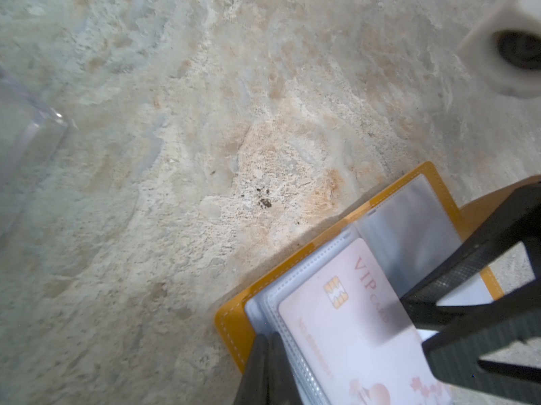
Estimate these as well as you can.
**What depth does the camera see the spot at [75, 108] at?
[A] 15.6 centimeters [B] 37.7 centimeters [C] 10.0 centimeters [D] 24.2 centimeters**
C

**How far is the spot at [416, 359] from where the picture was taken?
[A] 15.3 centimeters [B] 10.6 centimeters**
B

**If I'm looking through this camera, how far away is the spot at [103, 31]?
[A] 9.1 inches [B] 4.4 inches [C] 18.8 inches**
B

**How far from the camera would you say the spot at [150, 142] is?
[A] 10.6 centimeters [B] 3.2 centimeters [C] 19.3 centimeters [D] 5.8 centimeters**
A

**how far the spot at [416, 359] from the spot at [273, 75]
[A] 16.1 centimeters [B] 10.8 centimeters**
A

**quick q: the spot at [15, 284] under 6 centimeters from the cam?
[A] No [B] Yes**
A

